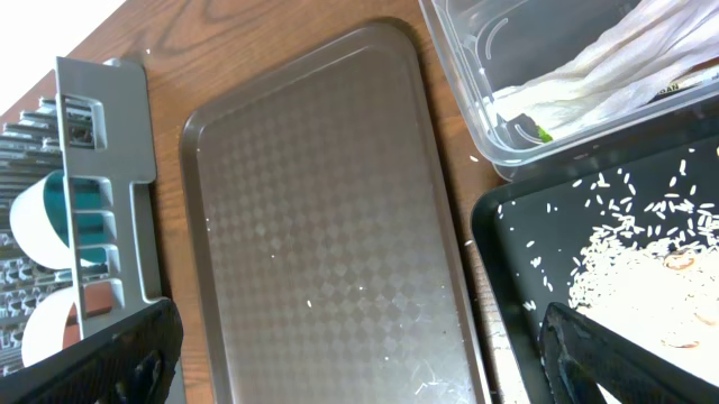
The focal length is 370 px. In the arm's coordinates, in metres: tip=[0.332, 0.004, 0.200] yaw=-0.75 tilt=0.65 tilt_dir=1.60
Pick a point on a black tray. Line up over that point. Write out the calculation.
Black tray: pixel (511, 253)
Where the gripper would land: (477, 257)
Offset right in the picture ≈ 0.018 m
Offset up in the picture ≈ -0.001 m
Picture right, in the arm's axes = (cos(yaw), sin(yaw)) = (cos(-0.75), sin(-0.75)) = (0.732, -0.682)
Picture up, in the arm's axes = (-sin(yaw), cos(yaw)) = (0.682, 0.732)
Move = offset right × picture right + offset up × picture up = 0.018 × (0.732, -0.682) + (-0.001) × (0.682, 0.732) = (0.012, -0.013) m
New position = tip + move = (0.332, 0.004) + (0.012, -0.013) = (0.344, -0.009) m
Length of the move = √(0.012² + (-0.013)²) = 0.018 m
Lined up before moving (within 0.02 m)? 0.018 < 0.02, so yes
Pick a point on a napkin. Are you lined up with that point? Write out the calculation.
Napkin: pixel (607, 72)
Where the gripper would land: (477, 257)
Offset right in the picture ≈ 0.075 m
Offset up in the picture ≈ 0.112 m
Picture right, in the arm's axes = (cos(yaw), sin(yaw)) = (cos(-0.75), sin(-0.75)) = (0.732, -0.682)
Picture up, in the arm's axes = (-sin(yaw), cos(yaw)) = (0.682, 0.732)
Move = offset right × picture right + offset up × picture up = 0.075 × (0.732, -0.682) + 0.112 × (0.682, 0.732) = (0.131, 0.031) m
New position = tip + move = (0.332, 0.004) + (0.131, 0.031) = (0.463, 0.035) m
Length of the move = √(0.131² + 0.031²) = 0.135 m
Lined up (within 0.02 m)? 0.135 ≥ 0.02, so no
